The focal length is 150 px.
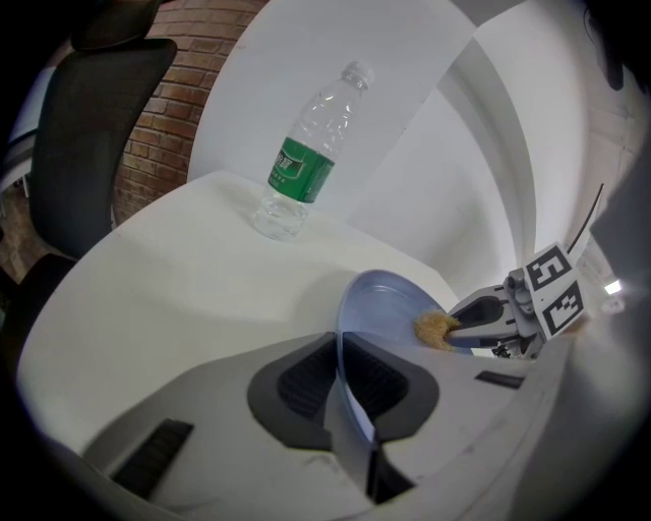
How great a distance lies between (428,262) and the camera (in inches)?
31.68

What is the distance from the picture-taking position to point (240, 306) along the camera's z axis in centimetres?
11.6

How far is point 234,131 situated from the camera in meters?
0.231

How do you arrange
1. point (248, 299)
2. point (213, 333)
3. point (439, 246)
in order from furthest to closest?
point (439, 246) → point (248, 299) → point (213, 333)

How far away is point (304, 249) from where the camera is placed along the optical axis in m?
0.222

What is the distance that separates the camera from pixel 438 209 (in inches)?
23.53

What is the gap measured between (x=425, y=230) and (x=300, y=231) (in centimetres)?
65.8

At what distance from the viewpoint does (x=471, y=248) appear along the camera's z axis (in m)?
0.791

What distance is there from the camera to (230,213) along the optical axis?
191mm

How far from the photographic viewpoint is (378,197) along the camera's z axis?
1.792 ft

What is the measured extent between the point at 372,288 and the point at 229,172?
37.3 centimetres

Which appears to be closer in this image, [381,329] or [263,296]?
[263,296]

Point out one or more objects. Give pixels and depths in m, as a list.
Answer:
- sponge [434,327]: 0.182 m
- bottle [304,164]: 0.144 m

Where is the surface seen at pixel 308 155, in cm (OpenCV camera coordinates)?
(-2.3, -10.5, 13.9)

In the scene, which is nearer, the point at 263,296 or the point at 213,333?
the point at 213,333

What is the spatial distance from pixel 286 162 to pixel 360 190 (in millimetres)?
242

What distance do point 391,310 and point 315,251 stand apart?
0.452 ft

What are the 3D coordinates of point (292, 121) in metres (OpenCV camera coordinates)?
(-0.077, -0.269, 0.240)
